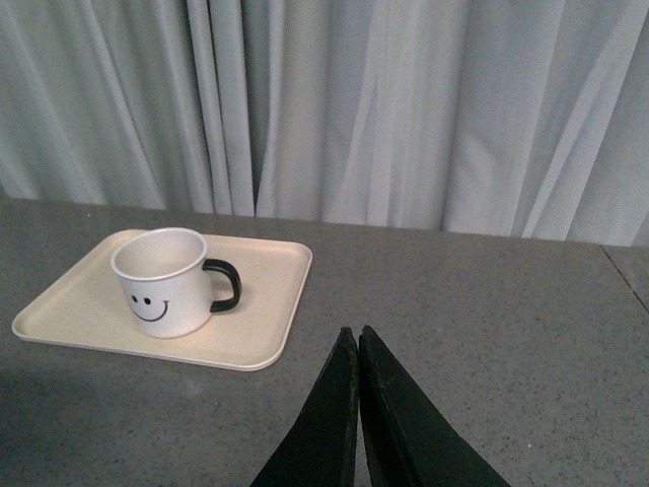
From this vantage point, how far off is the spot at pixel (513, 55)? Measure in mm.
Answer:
441 millimeters.
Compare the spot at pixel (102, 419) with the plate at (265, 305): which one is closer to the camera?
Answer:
The spot at pixel (102, 419).
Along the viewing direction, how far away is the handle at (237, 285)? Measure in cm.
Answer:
41.1 centimeters.
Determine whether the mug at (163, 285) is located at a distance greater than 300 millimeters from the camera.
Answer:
Yes.
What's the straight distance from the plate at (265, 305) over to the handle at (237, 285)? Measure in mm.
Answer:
62 millimeters.
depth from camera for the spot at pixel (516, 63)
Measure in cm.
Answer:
44.3 centimeters.
